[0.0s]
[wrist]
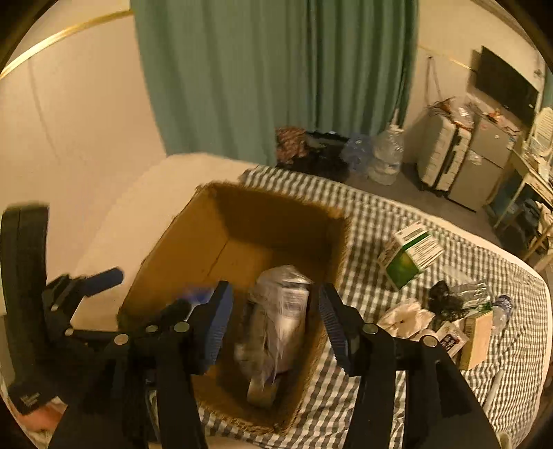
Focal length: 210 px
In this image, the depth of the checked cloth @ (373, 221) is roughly 0.393 m.
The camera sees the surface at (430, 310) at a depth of 0.280 m.
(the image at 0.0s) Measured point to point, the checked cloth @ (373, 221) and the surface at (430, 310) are 0.209 m apart.
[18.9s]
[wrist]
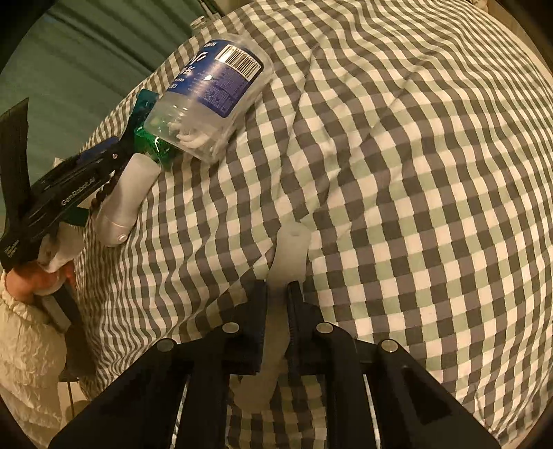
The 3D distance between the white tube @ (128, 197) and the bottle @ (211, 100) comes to 0.107 m.
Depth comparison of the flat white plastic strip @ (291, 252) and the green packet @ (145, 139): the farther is the green packet.
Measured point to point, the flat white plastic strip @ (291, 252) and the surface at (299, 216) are 0.018 m apart.
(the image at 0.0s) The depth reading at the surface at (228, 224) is 0.351 m.
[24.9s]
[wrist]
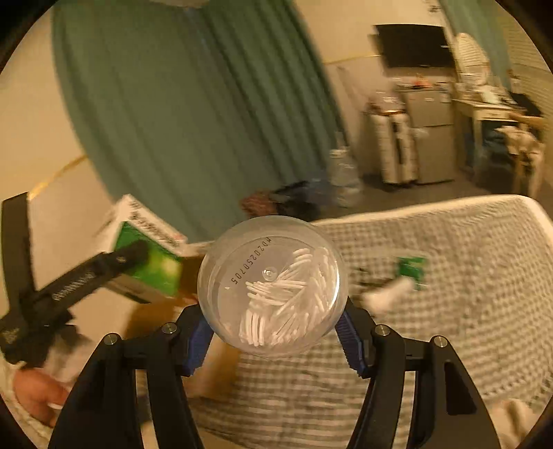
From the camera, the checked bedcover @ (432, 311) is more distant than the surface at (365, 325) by 0.206 m.
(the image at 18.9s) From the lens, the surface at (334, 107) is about 0.104 m away.
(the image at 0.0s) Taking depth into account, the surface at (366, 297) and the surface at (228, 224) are 0.259 m apart.
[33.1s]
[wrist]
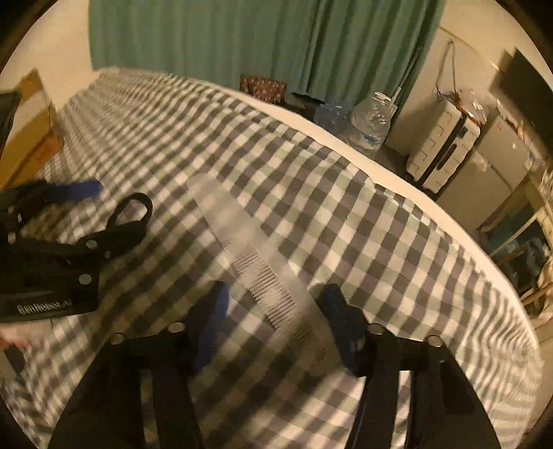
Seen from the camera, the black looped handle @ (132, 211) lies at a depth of 0.119 m.
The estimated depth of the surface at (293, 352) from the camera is 0.089 m.
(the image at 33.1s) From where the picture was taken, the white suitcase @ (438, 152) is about 0.878 m away.
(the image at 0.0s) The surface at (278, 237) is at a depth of 0.334 m.
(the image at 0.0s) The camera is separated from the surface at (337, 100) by 1.574 m.
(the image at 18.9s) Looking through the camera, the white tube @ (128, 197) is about 0.141 m away.
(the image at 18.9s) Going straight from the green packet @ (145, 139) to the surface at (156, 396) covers 0.158 m.
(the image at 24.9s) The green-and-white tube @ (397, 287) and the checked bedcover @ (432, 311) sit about 0.085 m from each other.
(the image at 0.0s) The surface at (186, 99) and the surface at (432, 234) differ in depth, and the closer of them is the surface at (432, 234).
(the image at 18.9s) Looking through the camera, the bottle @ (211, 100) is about 0.093 m away.
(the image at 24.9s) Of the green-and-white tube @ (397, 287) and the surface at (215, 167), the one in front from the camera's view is the green-and-white tube @ (397, 287).
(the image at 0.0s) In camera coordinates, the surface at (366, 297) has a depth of 0.313 m.
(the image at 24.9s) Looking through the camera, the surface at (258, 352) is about 0.070 m away.
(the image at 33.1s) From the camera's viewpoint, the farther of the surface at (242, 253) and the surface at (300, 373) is the surface at (242, 253).
